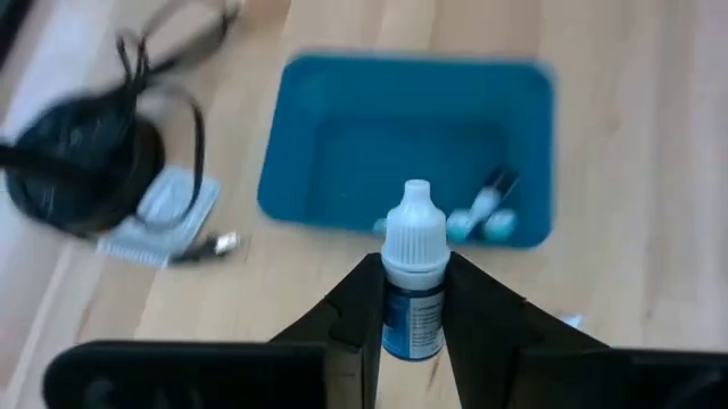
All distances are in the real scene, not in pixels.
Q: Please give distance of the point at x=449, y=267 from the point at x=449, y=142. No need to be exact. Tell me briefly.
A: 9 inches or so.
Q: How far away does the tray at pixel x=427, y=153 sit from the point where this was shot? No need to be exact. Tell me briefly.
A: 12 inches from the camera.
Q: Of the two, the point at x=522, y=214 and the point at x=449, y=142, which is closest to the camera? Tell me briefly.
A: The point at x=522, y=214 is closer to the camera.
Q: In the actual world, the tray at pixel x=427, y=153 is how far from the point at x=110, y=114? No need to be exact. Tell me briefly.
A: Just about 10 inches.
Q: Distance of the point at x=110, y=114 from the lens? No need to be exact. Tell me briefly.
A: It's roughly 12 inches from the lens.
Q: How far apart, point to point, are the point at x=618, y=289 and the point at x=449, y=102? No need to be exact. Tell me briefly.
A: Close to 7 inches.
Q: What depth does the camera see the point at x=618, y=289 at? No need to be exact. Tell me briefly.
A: It's about 10 inches away.
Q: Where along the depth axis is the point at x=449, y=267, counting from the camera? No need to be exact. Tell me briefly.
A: Approximately 4 inches.
